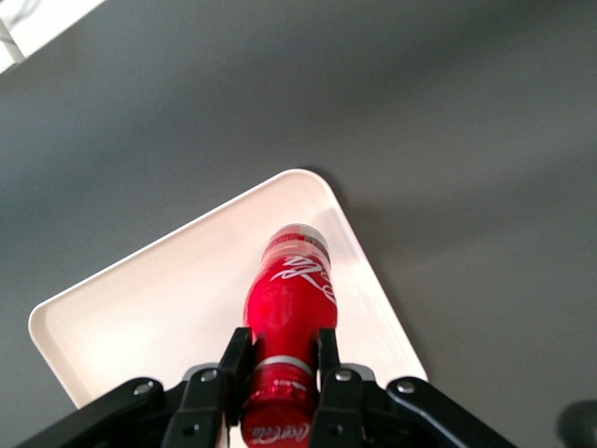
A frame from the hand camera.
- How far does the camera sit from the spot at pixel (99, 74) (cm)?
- 33 cm
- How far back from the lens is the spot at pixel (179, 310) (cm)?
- 37 cm
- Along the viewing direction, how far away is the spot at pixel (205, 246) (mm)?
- 348 mm
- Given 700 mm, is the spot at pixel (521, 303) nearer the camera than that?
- Yep
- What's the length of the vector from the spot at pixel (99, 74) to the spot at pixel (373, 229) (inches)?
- 11 in
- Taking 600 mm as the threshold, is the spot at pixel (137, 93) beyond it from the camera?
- Nope
